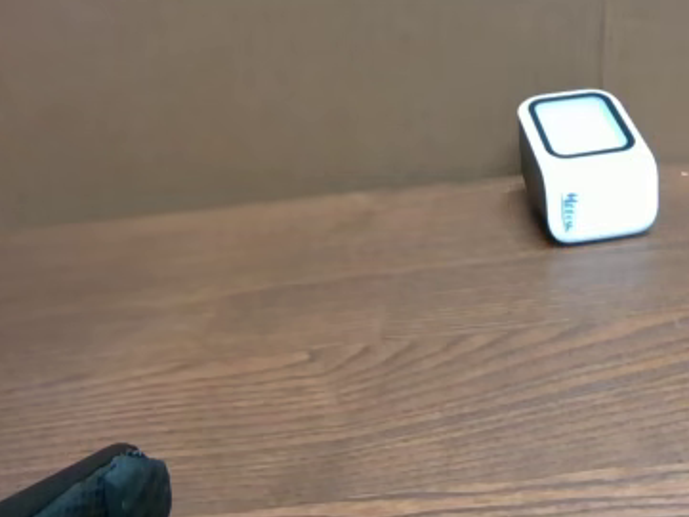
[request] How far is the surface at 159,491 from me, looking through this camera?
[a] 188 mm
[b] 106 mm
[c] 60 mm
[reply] b
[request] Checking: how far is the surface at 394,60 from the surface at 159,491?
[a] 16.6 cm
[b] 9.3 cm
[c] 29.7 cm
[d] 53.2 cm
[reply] d
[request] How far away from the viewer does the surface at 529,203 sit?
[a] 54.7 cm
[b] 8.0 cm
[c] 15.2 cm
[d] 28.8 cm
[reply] a
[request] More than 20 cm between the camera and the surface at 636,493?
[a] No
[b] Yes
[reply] b
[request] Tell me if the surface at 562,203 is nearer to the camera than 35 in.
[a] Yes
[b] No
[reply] a
